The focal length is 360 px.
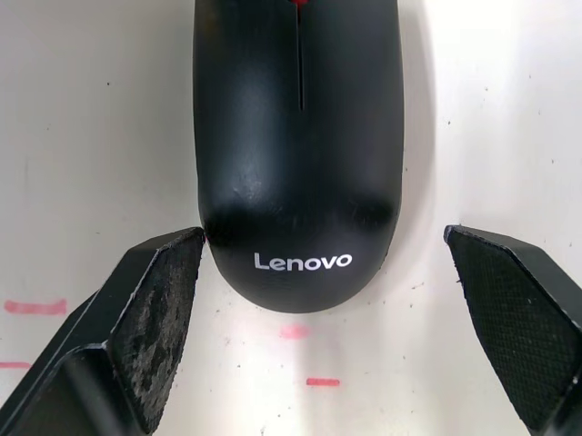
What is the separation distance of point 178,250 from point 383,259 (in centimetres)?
5.7

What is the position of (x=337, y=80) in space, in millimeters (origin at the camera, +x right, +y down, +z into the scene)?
(12, -35, 91)

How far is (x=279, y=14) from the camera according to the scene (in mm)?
92

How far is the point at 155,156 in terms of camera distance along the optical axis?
0.379 feet

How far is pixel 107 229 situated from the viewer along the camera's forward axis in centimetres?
11.7

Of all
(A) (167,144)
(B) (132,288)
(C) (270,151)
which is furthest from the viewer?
(A) (167,144)

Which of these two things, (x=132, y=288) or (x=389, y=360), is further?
(x=389, y=360)

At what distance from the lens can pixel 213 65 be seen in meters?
0.10

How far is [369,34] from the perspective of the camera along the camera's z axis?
94 mm

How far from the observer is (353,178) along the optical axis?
0.300 feet

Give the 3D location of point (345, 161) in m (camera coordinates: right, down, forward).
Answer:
(0.014, -0.014, 0.091)

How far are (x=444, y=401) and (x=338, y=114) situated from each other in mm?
103

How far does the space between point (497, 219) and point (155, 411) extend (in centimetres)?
11.4

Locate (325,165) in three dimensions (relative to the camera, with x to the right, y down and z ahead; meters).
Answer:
(0.009, -0.013, 0.090)

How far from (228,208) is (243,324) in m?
0.05

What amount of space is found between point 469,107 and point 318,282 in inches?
3.11

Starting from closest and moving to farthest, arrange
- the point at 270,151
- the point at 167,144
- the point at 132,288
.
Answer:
the point at 132,288
the point at 270,151
the point at 167,144

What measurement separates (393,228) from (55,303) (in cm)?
11.3

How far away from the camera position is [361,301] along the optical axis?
12.0 cm

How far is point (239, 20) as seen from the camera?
95mm

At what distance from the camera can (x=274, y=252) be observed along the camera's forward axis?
92mm

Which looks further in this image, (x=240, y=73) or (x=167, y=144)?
(x=167, y=144)
